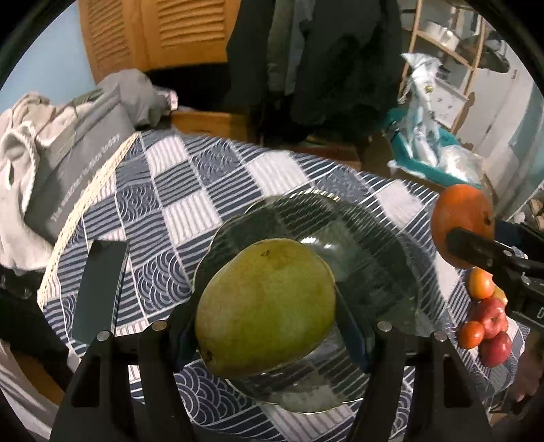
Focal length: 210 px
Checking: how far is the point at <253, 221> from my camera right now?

27.8 cm.

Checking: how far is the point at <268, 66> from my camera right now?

41.1 cm.

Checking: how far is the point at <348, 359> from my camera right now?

19.5 cm.

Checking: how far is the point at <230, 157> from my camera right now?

31.8 cm.

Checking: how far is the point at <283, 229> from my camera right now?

27.9 cm.

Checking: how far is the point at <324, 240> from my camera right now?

27.6 cm.

